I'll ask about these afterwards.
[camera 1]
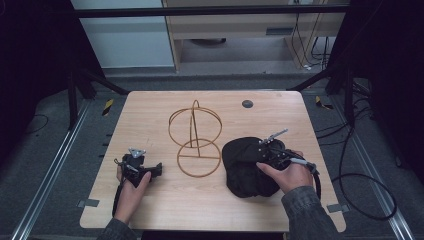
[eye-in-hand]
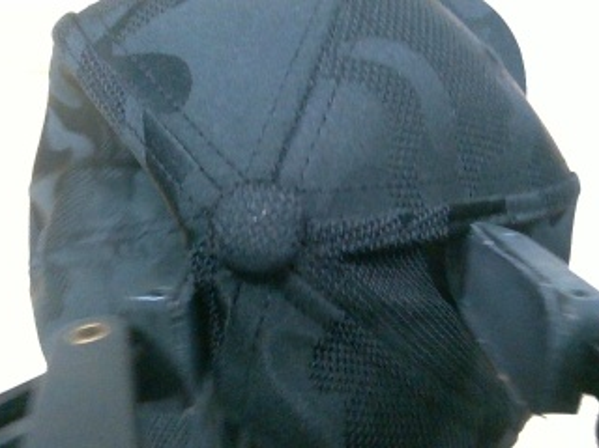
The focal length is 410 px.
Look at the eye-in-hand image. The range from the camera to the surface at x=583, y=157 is 0.203 metres.
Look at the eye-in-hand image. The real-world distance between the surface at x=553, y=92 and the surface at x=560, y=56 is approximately 0.021 metres.
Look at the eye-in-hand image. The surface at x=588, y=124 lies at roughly 0.205 metres from the camera.
